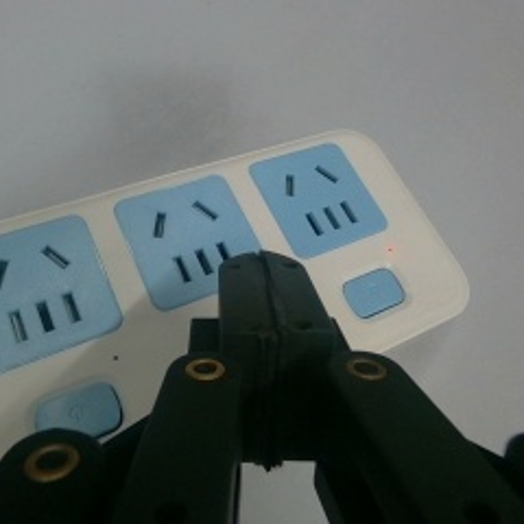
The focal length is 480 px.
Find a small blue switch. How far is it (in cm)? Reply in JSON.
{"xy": [372, 295], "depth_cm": 13.2}
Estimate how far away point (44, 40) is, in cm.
19.0
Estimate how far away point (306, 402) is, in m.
0.08
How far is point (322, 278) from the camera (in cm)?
13.2
